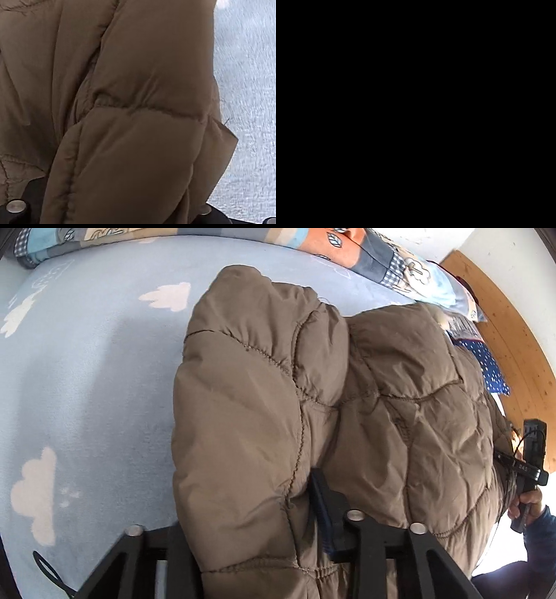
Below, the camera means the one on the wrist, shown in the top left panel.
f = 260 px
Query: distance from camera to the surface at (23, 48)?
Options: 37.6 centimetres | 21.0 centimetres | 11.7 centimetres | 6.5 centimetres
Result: 11.7 centimetres
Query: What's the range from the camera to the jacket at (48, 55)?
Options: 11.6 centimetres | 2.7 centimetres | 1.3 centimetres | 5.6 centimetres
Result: 11.6 centimetres
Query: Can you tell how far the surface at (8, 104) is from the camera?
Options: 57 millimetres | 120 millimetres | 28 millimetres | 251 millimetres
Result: 120 millimetres
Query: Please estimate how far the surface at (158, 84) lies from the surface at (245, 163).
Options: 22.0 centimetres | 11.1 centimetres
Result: 11.1 centimetres
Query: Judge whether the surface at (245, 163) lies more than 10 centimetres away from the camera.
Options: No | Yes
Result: Yes
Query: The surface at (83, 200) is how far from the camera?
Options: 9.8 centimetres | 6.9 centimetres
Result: 6.9 centimetres
